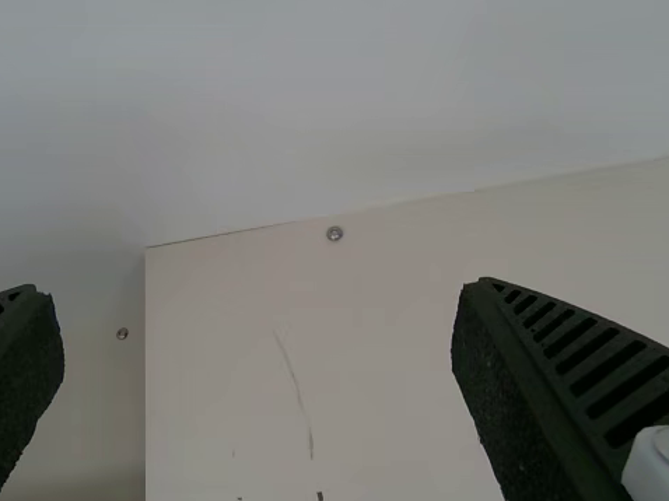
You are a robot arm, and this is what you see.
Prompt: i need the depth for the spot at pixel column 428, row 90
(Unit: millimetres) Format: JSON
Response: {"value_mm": 354}

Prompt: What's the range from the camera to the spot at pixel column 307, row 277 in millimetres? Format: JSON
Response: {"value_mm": 455}

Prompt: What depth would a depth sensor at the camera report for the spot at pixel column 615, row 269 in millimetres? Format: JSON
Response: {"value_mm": 442}

